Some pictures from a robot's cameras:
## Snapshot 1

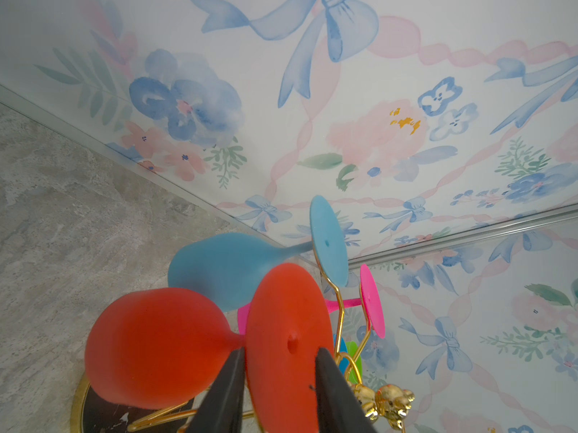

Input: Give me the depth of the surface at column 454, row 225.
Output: Somewhere near 78.3 centimetres.
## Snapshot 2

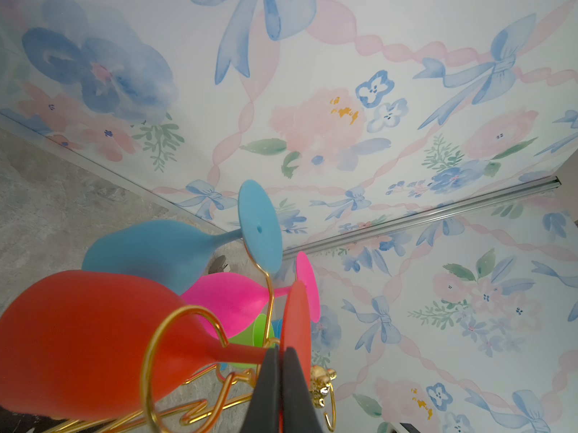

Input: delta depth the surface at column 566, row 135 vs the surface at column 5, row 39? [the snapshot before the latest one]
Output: I'd say 23.0 centimetres.
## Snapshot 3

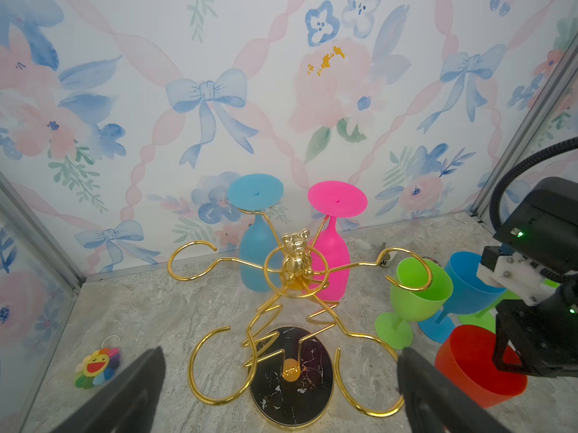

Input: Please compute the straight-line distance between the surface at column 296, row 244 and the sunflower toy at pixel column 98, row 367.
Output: About 46.3 centimetres, straight-line.
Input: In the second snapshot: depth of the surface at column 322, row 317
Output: 90.3 centimetres from the camera.
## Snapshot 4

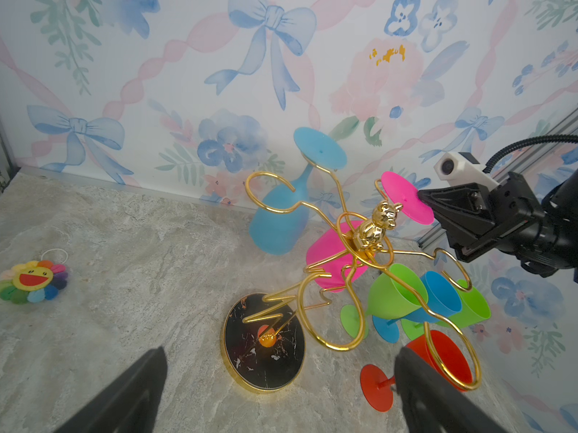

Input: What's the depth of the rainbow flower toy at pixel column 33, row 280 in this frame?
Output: Maybe 32.2 centimetres.
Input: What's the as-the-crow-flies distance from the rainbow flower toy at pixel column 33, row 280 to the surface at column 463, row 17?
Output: Straight line: 80.4 centimetres.
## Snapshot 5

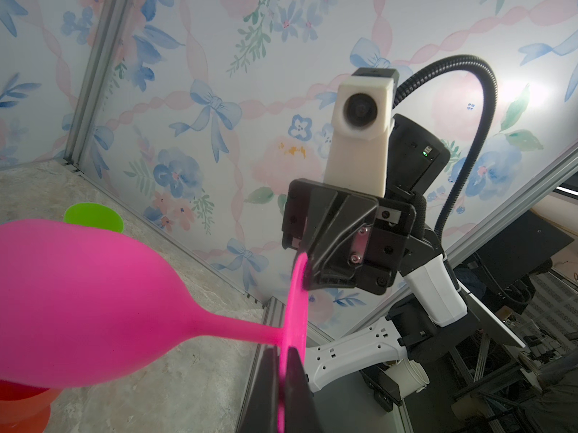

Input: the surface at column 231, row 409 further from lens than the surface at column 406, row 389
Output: No
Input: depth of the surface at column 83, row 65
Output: 58.9 centimetres, roughly.
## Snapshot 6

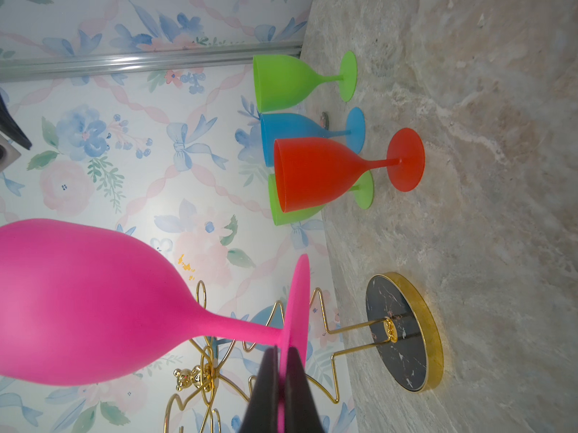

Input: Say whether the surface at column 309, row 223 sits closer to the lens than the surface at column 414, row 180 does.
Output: No
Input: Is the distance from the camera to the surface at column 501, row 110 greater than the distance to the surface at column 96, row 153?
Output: No
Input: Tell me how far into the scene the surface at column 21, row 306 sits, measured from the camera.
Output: Somewhere near 10.1 centimetres.
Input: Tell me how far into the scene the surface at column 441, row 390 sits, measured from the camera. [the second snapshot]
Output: 70.9 centimetres or so.
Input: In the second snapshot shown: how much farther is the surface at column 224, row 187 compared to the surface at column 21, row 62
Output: Something like 28.3 centimetres.
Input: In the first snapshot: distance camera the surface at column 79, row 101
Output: I'd estimate 32.6 centimetres.
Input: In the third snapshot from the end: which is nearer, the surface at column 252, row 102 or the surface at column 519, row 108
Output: the surface at column 252, row 102
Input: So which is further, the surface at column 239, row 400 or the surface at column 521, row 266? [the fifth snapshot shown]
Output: The surface at column 521, row 266 is farther.
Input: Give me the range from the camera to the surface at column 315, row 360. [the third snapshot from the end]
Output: It's about 45.5 centimetres away.
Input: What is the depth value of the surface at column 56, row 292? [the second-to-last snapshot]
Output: Looks like 10.3 centimetres.
